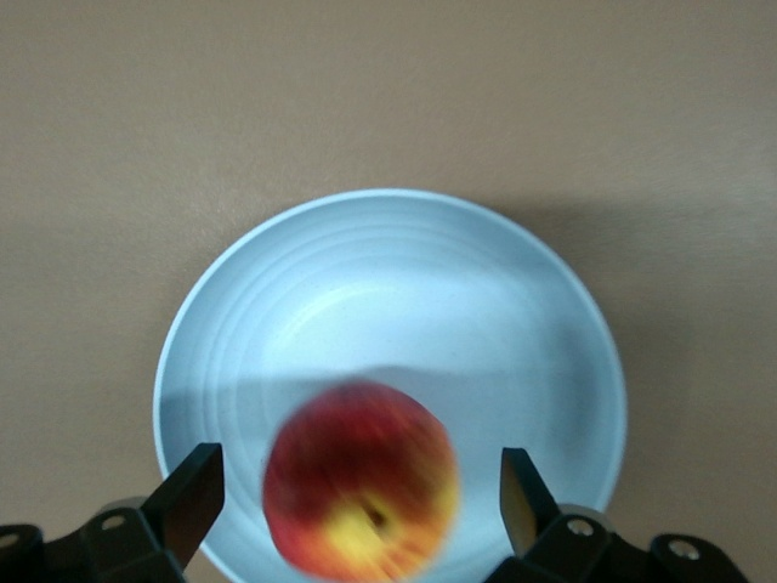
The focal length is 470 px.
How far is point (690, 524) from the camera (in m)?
0.23
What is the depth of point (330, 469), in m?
0.16
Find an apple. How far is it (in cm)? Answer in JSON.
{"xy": [362, 480], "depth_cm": 15.6}
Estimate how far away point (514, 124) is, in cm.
20.7
